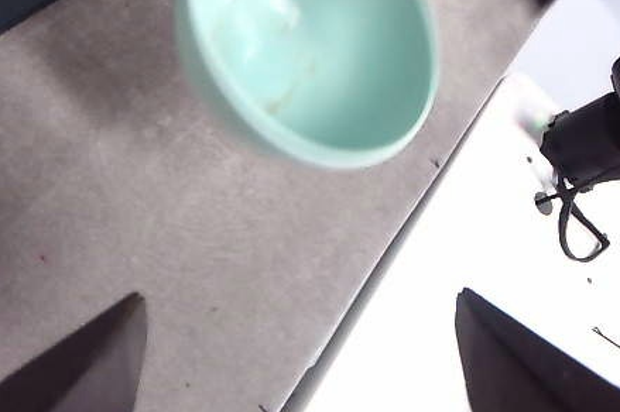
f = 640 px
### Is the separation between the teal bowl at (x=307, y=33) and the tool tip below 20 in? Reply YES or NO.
YES

